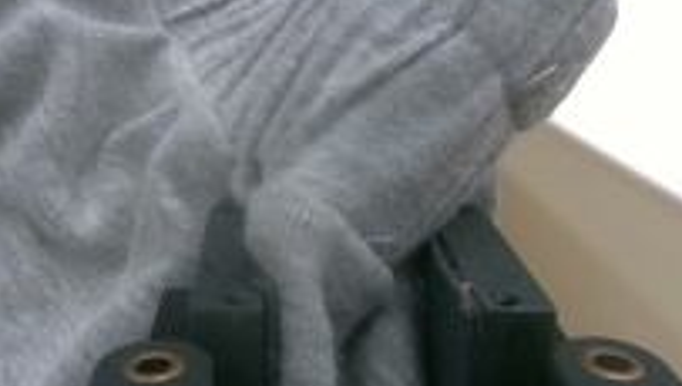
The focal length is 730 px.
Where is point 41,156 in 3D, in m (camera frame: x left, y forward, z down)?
(0.048, 0.113, -0.006)

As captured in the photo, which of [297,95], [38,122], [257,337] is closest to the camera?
[257,337]

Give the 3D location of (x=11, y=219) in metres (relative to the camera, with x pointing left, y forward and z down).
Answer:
(0.054, 0.114, 0.004)

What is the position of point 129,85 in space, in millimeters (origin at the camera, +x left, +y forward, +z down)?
(36, 120, -18)

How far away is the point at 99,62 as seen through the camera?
118mm

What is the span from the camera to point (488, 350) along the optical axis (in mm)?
76

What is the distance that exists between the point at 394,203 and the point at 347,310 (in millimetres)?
14

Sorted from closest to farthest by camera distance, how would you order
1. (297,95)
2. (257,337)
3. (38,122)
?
(257,337)
(297,95)
(38,122)

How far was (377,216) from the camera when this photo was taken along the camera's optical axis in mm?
88

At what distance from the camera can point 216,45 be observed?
12.4 cm

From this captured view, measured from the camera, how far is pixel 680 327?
184 mm

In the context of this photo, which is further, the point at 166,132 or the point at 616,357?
the point at 166,132

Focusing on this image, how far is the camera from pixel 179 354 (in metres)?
0.07

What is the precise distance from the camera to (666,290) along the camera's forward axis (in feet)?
0.60

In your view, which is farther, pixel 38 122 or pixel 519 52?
pixel 38 122

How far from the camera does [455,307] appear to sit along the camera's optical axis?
3.20 inches

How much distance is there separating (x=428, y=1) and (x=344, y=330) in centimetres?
4.1

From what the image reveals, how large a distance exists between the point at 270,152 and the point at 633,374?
0.05 m

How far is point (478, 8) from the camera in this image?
90mm

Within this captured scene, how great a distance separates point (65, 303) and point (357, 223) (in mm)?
48

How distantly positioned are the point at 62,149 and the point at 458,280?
0.223 feet

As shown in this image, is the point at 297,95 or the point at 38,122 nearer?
the point at 297,95

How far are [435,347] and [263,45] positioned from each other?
5.1 centimetres
